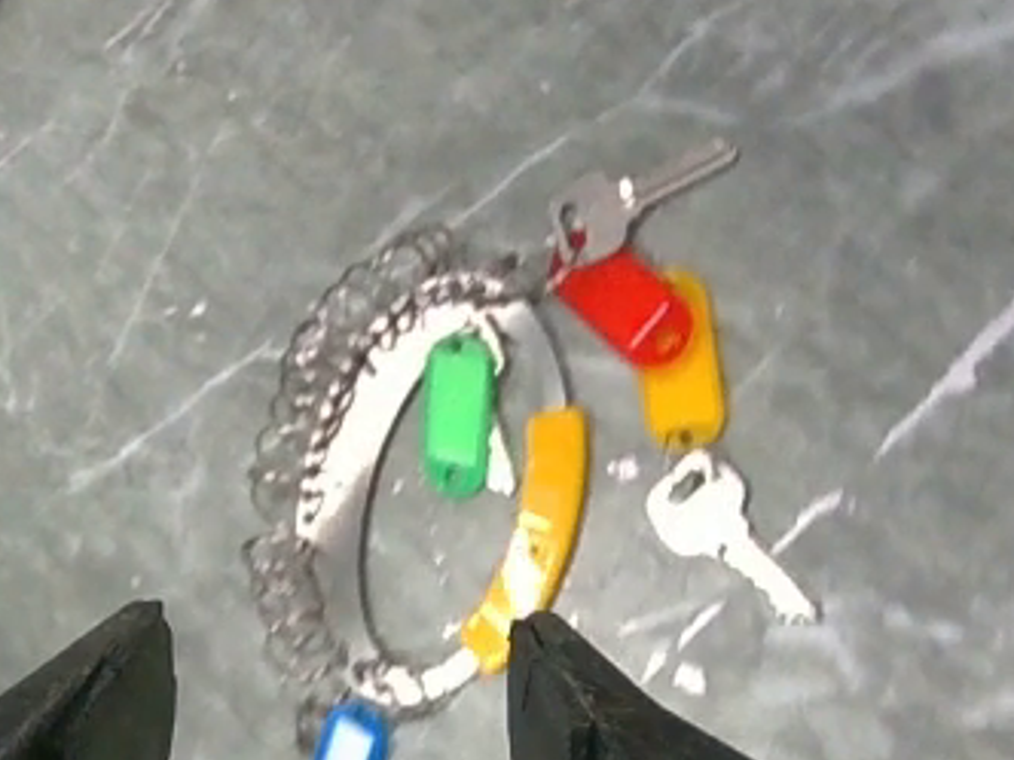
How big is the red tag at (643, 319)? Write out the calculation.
Physical size: about 3.6 cm
Endpoints: (589, 265), (680, 356)
Size in pixels = sqrt((680 - 589)^2 + (356 - 265)^2) = 129 px
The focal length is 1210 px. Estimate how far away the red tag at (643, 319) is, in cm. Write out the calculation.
Depth = focal length * physical size / size in pixels = 1210 * 3.6 / 129 = 33.8 cm
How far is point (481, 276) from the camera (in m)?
0.352
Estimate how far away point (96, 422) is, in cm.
44.7
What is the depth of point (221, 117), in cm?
40.4
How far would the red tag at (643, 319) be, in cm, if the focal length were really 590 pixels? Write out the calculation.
Depth = focal length * physical size / size in pixels = 590 * 3.6 / 129 = 16.5 cm
